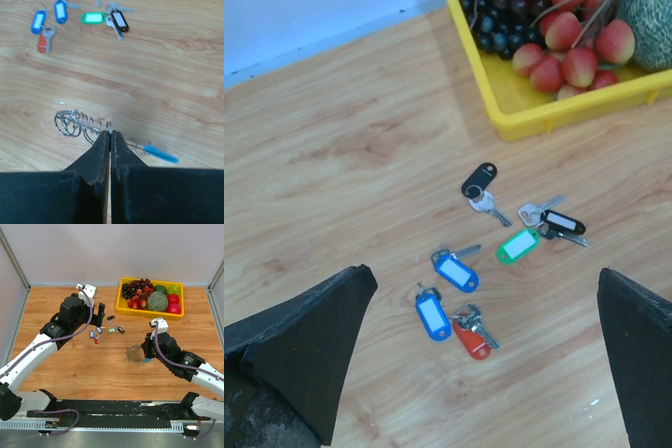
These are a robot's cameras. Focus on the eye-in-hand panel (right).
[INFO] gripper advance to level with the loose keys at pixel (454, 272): 139 mm
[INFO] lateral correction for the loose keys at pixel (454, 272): left
